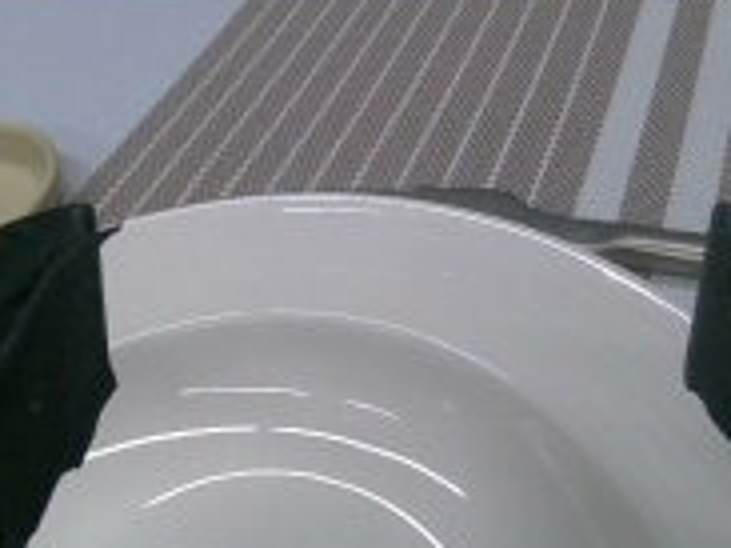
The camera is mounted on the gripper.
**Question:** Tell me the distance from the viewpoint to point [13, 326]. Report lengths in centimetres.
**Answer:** 7.5

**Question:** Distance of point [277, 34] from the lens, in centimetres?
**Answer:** 32.2

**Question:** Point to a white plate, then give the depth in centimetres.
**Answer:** [385, 438], 17.8 centimetres

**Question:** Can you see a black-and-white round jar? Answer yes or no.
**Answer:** no

